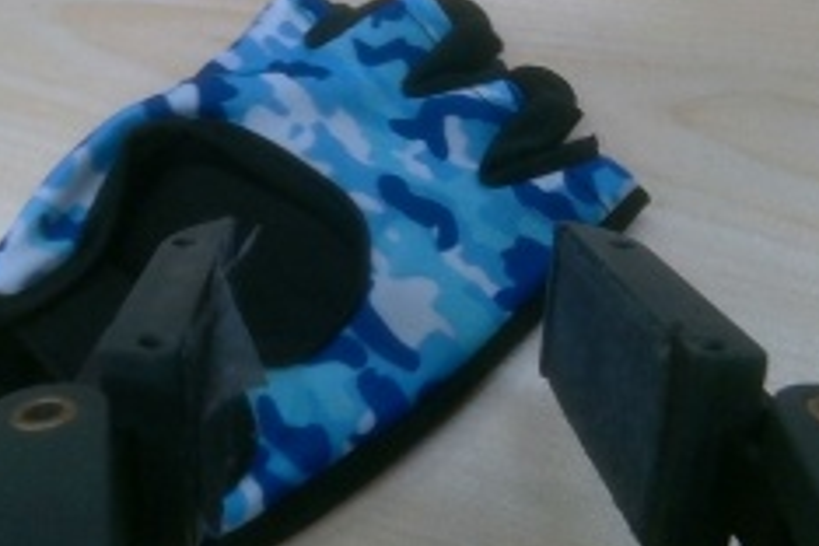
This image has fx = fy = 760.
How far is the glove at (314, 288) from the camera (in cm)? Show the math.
Real size ≈ 8.2 cm
Opposite edges: (132, 106), (441, 415)
Size in pixels = sqrt((441 - 132)^2 + (415 - 106)^2) = 437 px
Distance from the camera = focal length * real size / size in pixels = 760 * 8.2 / 437 = 14.3 cm
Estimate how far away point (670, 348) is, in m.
0.072
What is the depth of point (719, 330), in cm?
7.2
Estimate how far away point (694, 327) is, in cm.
7.2
